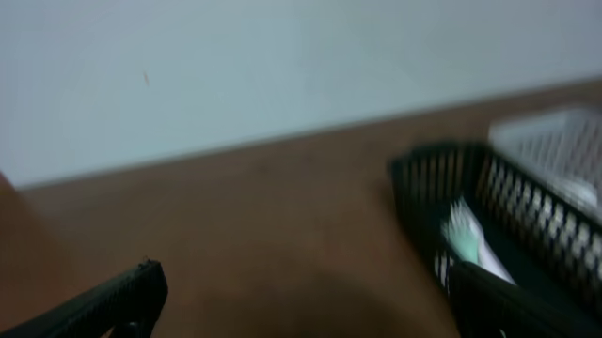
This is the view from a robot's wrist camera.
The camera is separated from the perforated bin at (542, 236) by 0.296 m.
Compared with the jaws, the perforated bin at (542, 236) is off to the right.
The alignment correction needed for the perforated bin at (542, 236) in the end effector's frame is 0.235 m to the right and 0.117 m down.
